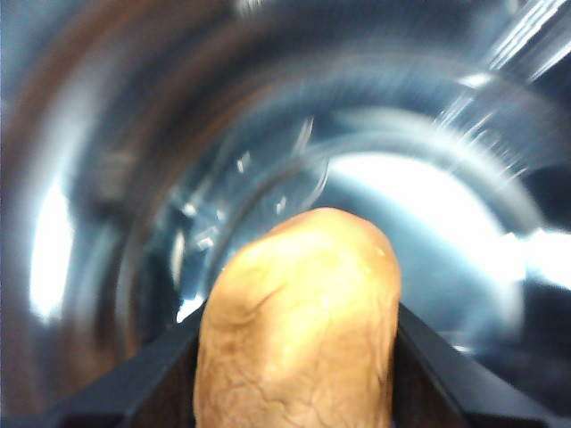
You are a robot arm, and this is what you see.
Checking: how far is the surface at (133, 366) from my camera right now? About 8.3 cm
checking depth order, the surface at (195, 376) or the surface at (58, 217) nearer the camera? The surface at (195, 376)
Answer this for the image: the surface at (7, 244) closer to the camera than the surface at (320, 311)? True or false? False
